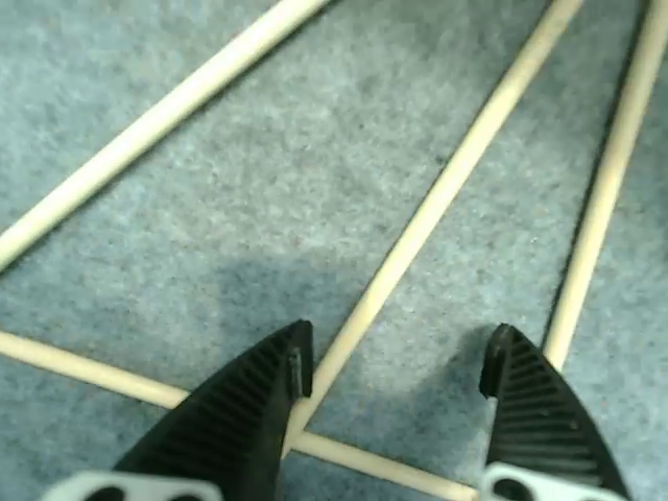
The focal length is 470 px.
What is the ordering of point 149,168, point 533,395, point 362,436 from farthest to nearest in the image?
point 362,436
point 149,168
point 533,395

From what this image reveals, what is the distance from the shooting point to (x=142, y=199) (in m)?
0.12

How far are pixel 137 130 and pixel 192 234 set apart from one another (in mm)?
28

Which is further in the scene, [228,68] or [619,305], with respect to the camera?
[619,305]

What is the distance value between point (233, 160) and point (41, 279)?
0.193ft

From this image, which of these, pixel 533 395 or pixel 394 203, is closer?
pixel 533 395

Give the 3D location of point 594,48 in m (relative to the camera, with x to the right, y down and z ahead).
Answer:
(0.060, -0.049, 0.114)

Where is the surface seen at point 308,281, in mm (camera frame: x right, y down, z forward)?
(-10, 8, 126)

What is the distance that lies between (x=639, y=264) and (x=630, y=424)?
0.170ft

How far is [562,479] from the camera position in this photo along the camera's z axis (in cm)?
7.6

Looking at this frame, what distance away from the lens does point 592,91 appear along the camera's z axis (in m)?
0.12

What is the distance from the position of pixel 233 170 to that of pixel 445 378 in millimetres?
83

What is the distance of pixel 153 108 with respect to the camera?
11.2cm

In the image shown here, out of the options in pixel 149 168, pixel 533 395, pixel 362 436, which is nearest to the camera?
pixel 533 395

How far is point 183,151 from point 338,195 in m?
0.04

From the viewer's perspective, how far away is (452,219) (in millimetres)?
124

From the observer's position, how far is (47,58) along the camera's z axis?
10.8cm

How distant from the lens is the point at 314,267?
0.12 m

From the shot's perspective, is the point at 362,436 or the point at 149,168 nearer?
the point at 149,168

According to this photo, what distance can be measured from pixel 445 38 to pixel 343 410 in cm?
10.3

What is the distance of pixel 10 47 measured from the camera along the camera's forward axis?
0.351ft

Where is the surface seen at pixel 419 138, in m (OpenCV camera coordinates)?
(0.018, -0.029, 0.118)

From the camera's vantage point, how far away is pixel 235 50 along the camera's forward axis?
0.355 ft
